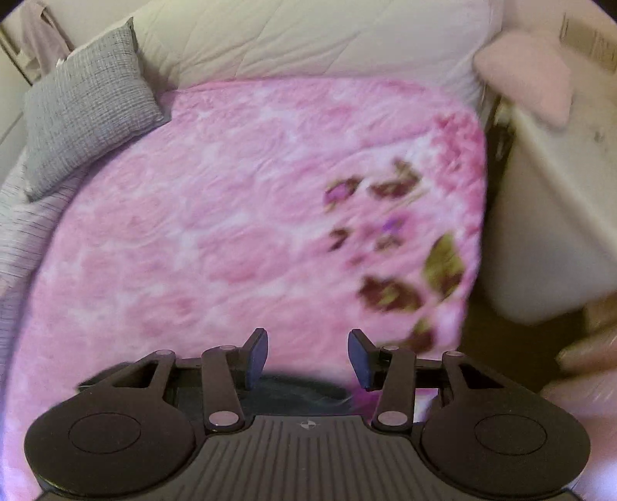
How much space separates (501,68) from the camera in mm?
298

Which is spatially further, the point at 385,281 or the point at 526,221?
the point at 526,221

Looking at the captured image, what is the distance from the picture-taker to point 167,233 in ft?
1.351

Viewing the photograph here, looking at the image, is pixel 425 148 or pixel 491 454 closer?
pixel 491 454

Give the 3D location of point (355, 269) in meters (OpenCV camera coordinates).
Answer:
(0.053, 0.001, 0.305)

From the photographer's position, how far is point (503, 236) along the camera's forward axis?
0.547 meters

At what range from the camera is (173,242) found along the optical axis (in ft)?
1.314

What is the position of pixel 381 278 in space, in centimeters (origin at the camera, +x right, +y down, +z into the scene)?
(7.8, 0.9, 29.3)

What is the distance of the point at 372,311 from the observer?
0.282m

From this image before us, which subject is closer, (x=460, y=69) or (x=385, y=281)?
(x=385, y=281)

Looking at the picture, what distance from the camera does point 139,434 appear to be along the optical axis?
47mm

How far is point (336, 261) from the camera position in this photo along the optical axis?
316 millimetres

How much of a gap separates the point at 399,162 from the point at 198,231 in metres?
0.294

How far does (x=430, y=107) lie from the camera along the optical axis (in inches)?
14.74

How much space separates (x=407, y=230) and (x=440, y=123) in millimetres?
198

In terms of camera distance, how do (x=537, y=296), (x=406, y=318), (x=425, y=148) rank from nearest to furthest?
(x=406, y=318), (x=425, y=148), (x=537, y=296)

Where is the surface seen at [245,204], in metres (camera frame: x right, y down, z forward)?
(-0.083, -0.090, 0.386)

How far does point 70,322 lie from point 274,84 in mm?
615

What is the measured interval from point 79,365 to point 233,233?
364 mm

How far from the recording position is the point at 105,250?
441 millimetres

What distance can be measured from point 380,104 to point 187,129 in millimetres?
389

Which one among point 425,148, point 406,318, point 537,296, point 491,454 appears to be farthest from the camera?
point 537,296

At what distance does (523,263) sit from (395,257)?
0.433 m
